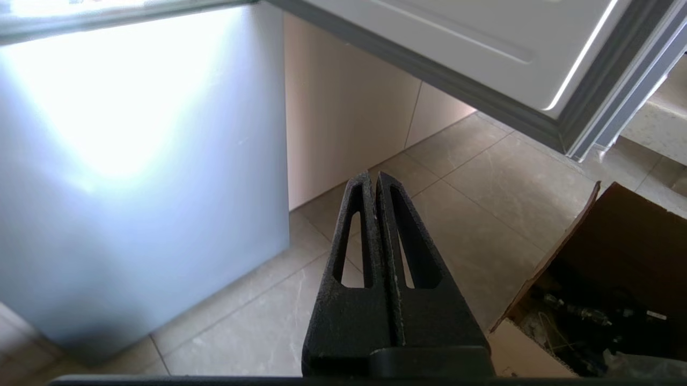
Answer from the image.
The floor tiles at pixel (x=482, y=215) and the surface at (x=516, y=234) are 14.9cm apart.
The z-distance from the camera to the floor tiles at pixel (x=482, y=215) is 144.6cm.
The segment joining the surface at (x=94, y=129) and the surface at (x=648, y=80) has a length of 72.5cm.
